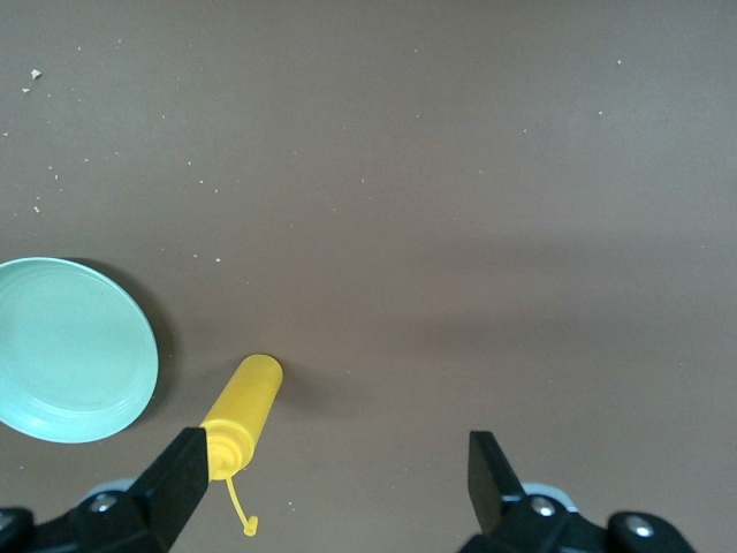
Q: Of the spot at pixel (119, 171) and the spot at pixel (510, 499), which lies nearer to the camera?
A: The spot at pixel (510, 499) is nearer.
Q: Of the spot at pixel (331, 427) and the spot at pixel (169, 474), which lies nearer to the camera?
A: The spot at pixel (169, 474) is nearer.
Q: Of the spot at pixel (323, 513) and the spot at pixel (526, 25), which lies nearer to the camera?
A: The spot at pixel (526, 25) is nearer.
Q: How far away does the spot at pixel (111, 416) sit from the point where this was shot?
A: Somewhere near 18.4 inches.
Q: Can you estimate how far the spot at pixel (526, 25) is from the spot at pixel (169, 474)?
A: That's roughly 17.2 inches.
